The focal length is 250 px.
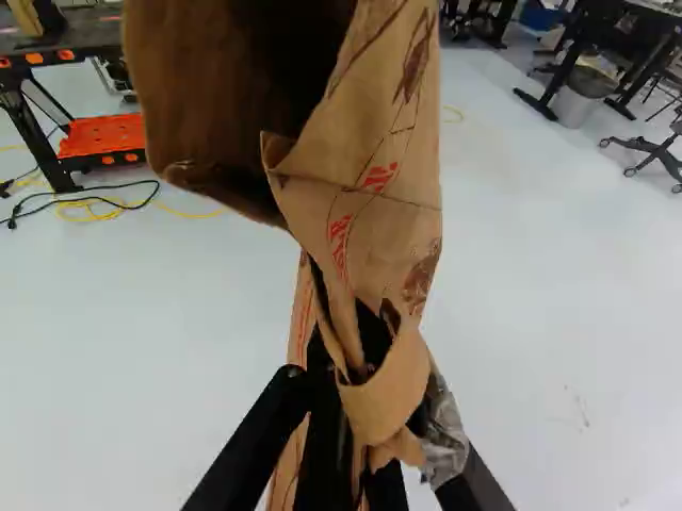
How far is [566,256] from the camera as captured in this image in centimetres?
134.2

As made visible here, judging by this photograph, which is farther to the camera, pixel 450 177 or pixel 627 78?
pixel 627 78

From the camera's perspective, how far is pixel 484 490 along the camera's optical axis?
8.0cm

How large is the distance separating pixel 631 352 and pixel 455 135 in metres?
1.66

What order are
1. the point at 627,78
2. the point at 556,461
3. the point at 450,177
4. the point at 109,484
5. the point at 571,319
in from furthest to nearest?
the point at 627,78
the point at 450,177
the point at 571,319
the point at 556,461
the point at 109,484

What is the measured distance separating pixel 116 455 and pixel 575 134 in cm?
342.6

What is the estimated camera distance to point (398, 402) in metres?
0.12

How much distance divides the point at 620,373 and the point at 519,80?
3064 millimetres

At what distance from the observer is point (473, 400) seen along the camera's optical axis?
90.5cm

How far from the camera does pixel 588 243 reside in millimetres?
1414

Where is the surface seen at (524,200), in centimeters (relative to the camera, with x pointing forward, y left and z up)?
(157.5, -108.6, 40.2)

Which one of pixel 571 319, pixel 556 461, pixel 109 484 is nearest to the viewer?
pixel 109 484

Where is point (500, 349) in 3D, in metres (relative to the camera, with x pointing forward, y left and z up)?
(1.022, -0.607, -0.339)

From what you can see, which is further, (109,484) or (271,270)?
(271,270)

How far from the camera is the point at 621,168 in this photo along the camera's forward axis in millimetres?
1910

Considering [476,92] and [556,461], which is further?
[476,92]

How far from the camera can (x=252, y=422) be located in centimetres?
9.9

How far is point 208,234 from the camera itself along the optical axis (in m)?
1.22

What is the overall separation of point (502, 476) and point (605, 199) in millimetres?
1863

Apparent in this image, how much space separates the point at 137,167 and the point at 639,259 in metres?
2.86

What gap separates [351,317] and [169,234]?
139.2 centimetres

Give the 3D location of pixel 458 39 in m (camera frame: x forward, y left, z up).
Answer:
(3.312, -1.437, 2.970)

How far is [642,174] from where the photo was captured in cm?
190.6
